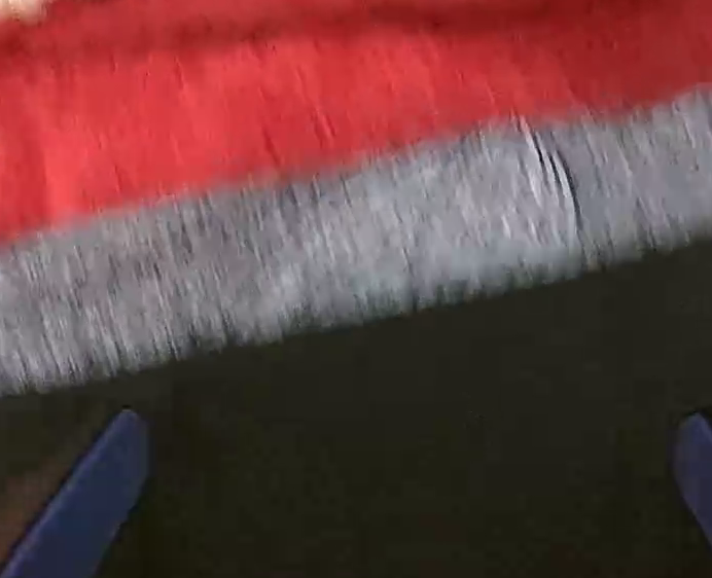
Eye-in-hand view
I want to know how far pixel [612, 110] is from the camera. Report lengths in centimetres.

~16.8 centimetres.

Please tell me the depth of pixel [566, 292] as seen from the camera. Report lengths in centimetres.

~15.9 centimetres.

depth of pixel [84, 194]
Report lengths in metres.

~0.177 metres.

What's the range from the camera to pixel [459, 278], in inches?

~6.4 inches.

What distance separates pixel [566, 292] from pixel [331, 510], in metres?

~0.082 metres.

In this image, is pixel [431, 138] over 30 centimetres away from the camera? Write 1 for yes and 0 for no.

0

